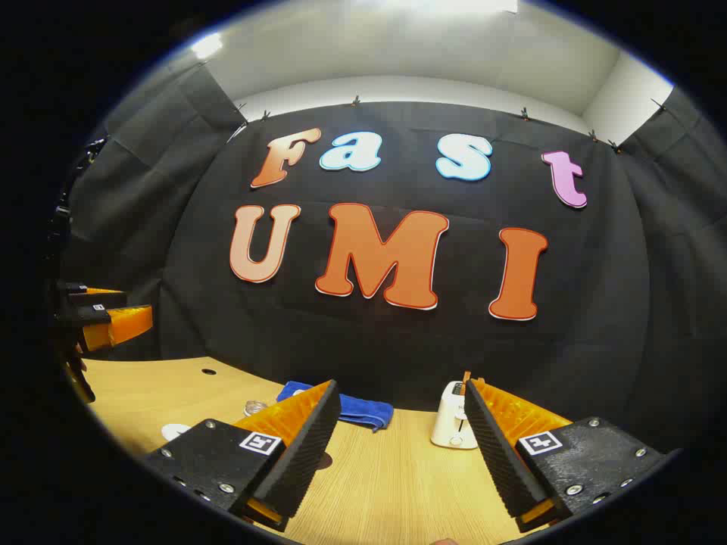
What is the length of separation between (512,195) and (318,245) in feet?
1.971

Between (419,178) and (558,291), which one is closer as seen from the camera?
(558,291)

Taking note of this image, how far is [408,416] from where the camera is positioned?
557 millimetres

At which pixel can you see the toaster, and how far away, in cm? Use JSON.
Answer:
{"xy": [451, 426], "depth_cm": 37.0}

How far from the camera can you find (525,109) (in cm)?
62.8

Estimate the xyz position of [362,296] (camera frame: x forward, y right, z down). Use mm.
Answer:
(653, -4, 72)

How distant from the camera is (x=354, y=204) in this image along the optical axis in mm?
700

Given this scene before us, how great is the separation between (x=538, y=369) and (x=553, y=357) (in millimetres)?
58

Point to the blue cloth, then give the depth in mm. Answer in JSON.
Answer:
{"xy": [366, 410], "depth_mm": 531}

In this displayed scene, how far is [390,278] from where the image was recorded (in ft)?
2.097

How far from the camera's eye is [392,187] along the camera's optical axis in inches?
27.06

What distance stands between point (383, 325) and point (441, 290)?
184 millimetres

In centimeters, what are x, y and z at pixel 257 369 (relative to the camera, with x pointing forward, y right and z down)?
(71.2, -37.0, 36.3)

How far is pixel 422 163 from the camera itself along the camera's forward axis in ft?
2.229

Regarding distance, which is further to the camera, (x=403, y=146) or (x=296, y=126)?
(x=296, y=126)

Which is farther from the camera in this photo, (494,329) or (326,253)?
(326,253)

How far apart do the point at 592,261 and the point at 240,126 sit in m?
1.835

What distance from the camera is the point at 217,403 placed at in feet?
1.455

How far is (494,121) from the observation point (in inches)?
25.32

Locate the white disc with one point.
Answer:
(174, 432)
